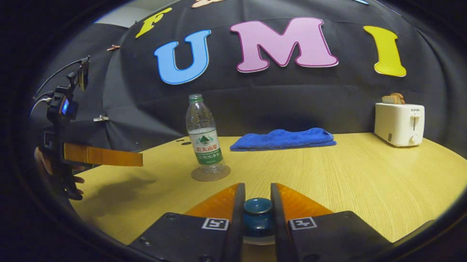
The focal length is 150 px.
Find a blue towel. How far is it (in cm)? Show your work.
Position in the image: (280, 139)
Opposite edges: (236, 141), (332, 136)
Size in the image = √((332 − 236)² + (141 − 136)²) = 96 px
True size ≈ 34.2 cm
Distance from the camera = focal length × true size / size in the image = 150 × 34.2 / 96 = 53.4 cm
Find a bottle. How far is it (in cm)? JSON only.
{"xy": [199, 118], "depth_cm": 31.2}
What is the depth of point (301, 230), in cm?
5.9
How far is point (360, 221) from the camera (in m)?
0.055
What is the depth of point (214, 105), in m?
0.626
